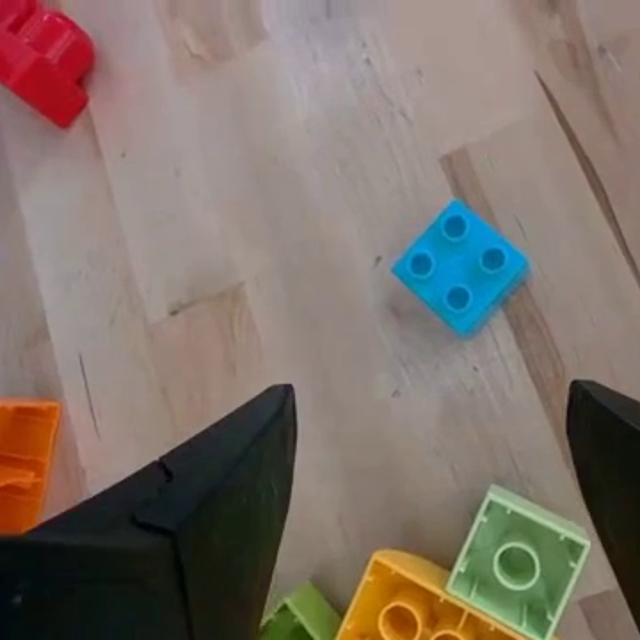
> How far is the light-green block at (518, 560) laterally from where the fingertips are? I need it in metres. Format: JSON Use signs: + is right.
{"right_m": 0.027}
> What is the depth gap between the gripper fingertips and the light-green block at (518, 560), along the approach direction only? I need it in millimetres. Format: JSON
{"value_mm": 37}
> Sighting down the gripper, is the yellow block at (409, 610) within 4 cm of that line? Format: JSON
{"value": false}
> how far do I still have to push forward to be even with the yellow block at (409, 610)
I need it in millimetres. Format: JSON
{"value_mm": 38}
